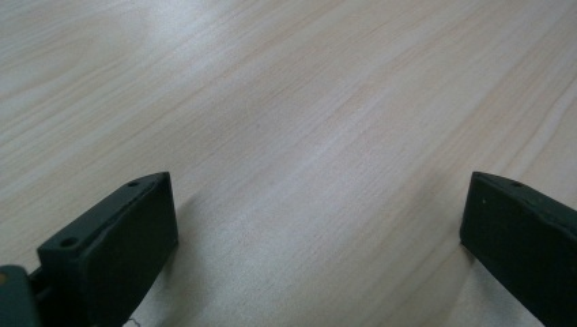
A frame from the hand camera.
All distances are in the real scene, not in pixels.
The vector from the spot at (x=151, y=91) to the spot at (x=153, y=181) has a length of 7.1 cm.
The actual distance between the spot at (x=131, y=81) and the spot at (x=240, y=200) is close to 8.0 cm.
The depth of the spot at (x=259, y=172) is 11.8 cm.
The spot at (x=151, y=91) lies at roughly 13.4 cm from the camera.
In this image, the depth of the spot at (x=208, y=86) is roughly 13.6 cm.
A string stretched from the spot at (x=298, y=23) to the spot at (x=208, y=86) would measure 5.7 cm.
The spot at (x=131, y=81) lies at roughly 13.7 cm from the camera.
